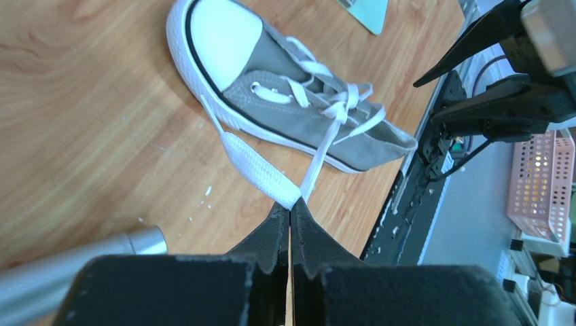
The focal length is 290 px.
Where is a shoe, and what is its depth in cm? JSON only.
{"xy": [274, 94], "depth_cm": 23.4}
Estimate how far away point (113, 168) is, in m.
0.203
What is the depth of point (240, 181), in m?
0.266
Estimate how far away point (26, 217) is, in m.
0.175
